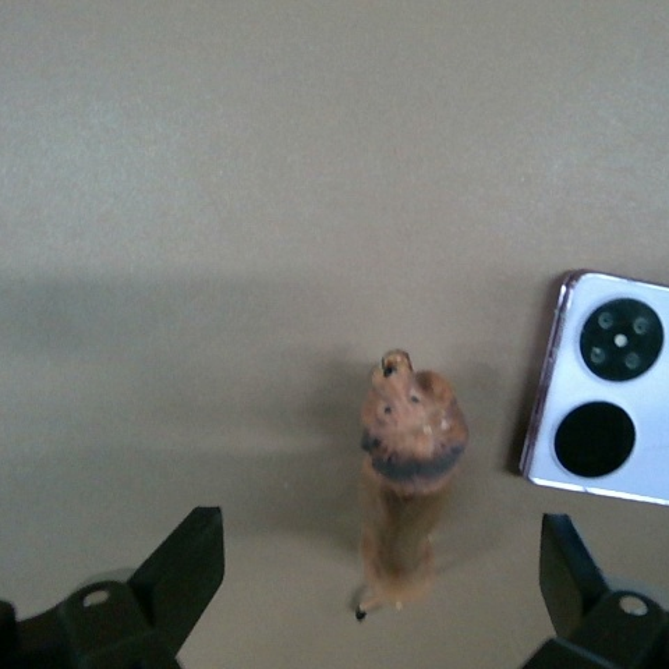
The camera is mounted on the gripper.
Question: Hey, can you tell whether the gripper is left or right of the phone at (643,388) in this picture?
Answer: left

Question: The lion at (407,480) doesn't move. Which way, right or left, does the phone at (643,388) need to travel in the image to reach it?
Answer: left

